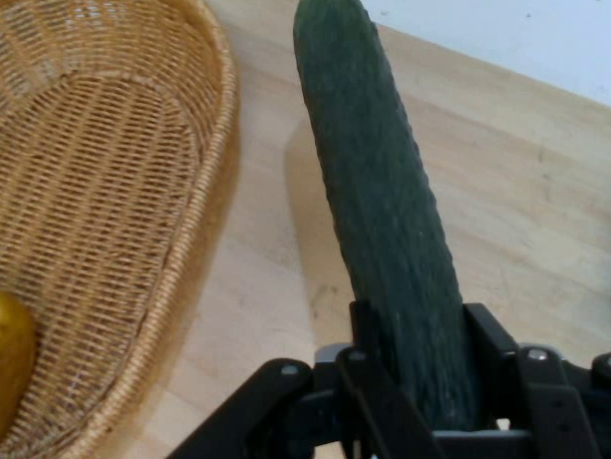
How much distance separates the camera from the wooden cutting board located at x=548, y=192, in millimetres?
roughly 362 millimetres
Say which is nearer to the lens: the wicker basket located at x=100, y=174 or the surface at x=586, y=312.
the surface at x=586, y=312
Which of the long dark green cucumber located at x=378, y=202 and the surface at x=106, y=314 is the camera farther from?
the surface at x=106, y=314
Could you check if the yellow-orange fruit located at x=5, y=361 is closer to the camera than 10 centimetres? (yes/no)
no
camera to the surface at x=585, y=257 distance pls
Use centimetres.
roughly 34.2 centimetres
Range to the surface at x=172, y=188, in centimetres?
roughly 40.1 centimetres
